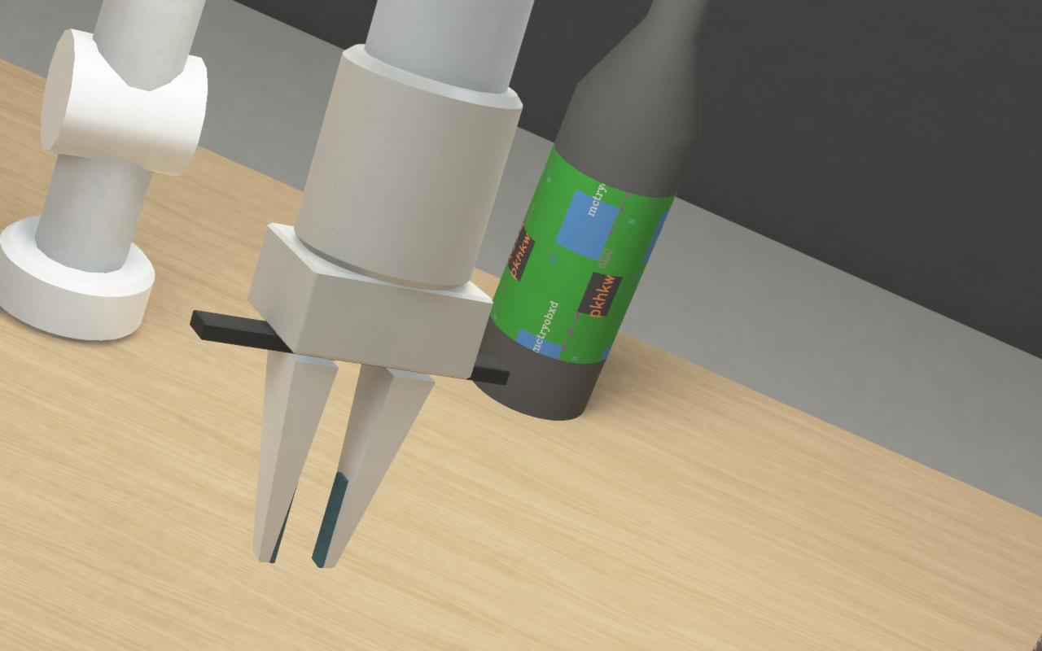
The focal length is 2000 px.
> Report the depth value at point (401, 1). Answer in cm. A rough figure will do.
The camera is 64 centimetres from point (401, 1).
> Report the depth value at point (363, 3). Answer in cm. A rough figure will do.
The camera is 382 centimetres from point (363, 3).
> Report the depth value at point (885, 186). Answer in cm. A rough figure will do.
The camera is 367 centimetres from point (885, 186).
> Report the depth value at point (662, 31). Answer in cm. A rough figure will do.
The camera is 110 centimetres from point (662, 31).
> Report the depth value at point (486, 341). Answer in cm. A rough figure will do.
The camera is 118 centimetres from point (486, 341).
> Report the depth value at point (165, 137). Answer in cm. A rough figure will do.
The camera is 102 centimetres from point (165, 137).
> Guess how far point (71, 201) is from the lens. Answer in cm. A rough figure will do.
It's roughly 104 centimetres from the lens.
